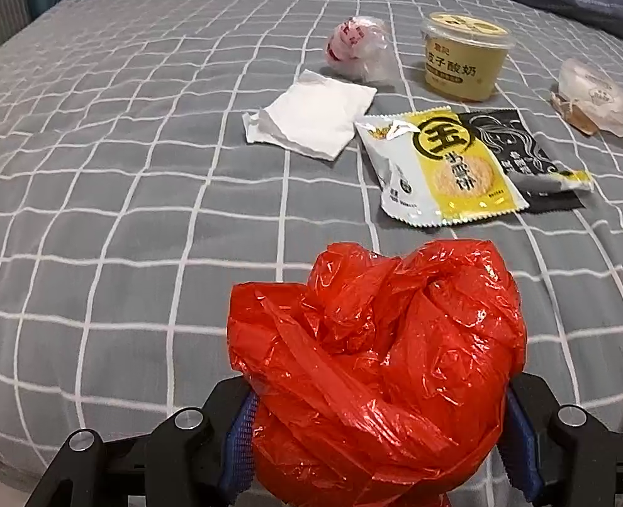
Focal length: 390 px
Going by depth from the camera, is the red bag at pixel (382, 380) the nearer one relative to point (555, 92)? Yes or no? yes
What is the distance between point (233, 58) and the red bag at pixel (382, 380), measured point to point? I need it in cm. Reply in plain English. Taking depth into account, point (233, 58) and the red bag at pixel (382, 380) are 36.6cm apart.
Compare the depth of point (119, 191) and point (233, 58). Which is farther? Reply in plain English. Given point (119, 191) and point (233, 58), the farther one from the lens is point (233, 58).
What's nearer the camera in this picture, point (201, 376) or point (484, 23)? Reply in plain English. Of point (201, 376) and point (484, 23), the one in front from the camera's view is point (201, 376).
